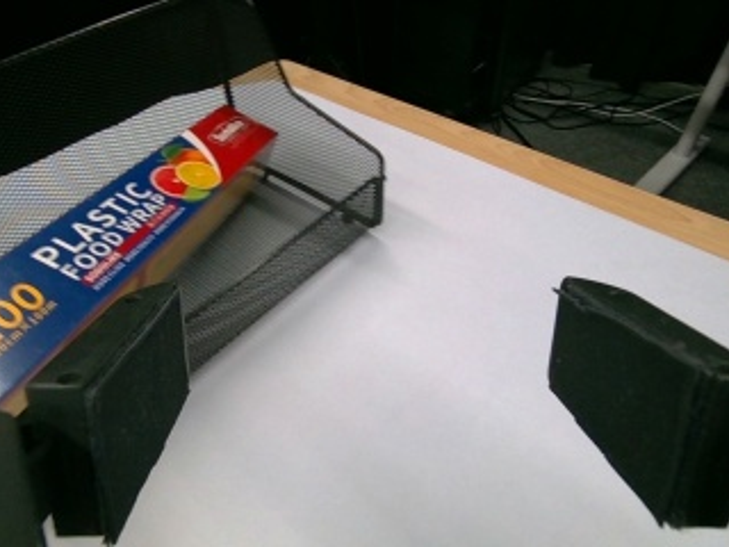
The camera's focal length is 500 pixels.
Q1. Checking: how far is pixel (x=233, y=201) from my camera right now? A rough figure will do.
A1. Depth: 0.38 metres.

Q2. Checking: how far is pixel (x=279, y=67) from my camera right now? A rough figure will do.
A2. Depth: 0.37 metres.

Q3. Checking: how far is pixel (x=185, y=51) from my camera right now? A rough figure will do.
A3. Depth: 0.37 metres.

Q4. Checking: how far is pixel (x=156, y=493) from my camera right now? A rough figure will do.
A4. Depth: 0.26 metres.

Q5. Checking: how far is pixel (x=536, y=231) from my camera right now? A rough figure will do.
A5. Depth: 0.41 metres.

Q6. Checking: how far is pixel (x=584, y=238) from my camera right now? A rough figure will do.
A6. Depth: 0.40 metres.

